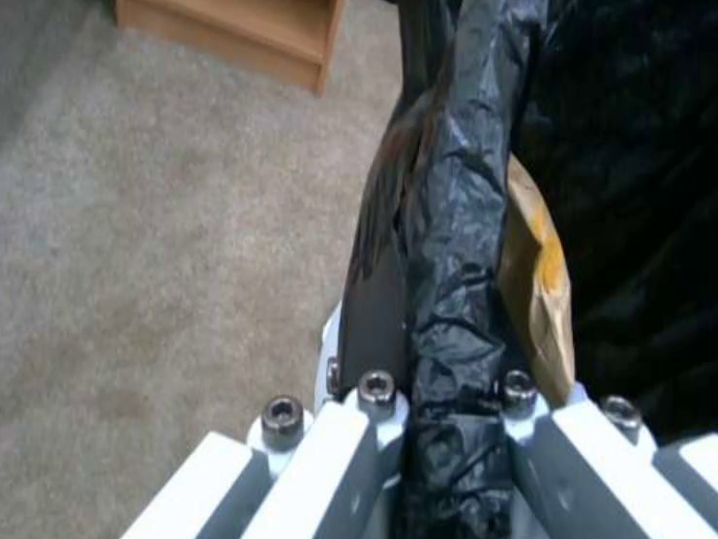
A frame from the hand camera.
Query: So is point (482, 164) further from the camera than 180 mm, would you say?
Result: No
Query: Give me the range from the camera to point (683, 300).
Result: 224 mm
Query: Estimate the distance between the camera and point (21, 453).
Result: 517 mm
Query: Hey, which is nearer the camera, point (156, 182) or point (593, 42)?
Result: Point (593, 42)
Query: Point (624, 77) or point (187, 172): which one is nearer the camera?
Result: Point (624, 77)
